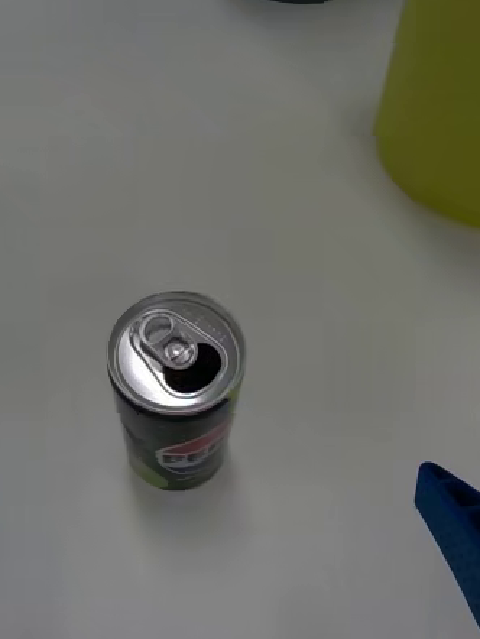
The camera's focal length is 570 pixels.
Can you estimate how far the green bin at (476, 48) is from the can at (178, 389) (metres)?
0.250 meters
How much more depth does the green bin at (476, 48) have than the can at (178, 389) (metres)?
0.108 meters
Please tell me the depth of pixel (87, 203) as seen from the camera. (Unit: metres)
0.370 meters
